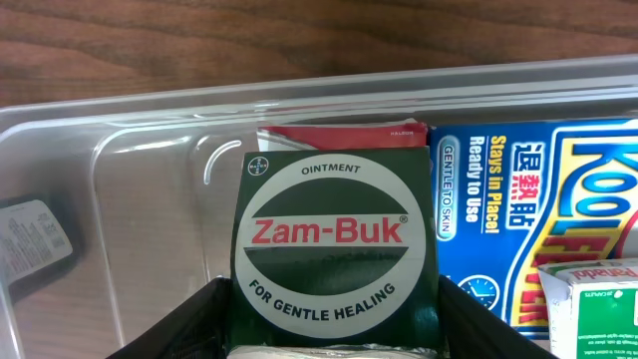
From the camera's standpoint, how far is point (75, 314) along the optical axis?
202 millimetres

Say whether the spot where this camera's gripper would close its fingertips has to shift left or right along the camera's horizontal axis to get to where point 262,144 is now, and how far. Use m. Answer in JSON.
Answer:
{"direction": "left", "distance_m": 0.023}

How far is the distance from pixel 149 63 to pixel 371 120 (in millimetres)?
121

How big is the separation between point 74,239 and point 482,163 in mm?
227

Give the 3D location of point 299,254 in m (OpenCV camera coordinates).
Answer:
(-0.006, 0.020, 0.088)

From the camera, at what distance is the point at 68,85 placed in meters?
0.176

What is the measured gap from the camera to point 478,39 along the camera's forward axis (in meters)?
0.154

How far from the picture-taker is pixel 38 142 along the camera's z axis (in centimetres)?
18.3

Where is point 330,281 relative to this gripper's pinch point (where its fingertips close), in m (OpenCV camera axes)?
(0.003, -0.007, -0.011)

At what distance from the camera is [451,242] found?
141 mm

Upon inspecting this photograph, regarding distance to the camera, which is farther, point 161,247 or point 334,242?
point 161,247

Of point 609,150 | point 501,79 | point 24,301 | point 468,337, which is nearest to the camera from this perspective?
point 468,337

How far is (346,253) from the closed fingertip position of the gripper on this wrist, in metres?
0.018

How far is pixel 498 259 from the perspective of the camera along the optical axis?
0.141m

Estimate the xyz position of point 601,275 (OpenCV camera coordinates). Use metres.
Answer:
(0.104, 0.036, 0.119)

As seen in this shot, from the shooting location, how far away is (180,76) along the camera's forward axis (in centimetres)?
17.0

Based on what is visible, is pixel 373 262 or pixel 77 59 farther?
pixel 77 59

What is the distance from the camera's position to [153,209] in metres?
0.185

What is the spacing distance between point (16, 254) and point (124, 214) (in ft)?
0.158

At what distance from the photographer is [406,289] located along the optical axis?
0.081 m

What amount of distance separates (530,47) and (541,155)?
5.9 cm

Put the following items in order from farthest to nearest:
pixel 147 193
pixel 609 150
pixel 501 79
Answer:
pixel 147 193 > pixel 501 79 > pixel 609 150

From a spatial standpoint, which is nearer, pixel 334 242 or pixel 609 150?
pixel 334 242

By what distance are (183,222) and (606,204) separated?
20.4 cm

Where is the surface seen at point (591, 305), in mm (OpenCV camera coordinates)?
(99, 46, 117)

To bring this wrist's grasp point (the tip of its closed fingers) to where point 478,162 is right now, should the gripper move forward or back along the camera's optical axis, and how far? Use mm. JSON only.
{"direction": "forward", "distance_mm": 38}

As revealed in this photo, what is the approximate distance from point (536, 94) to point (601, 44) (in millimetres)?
35
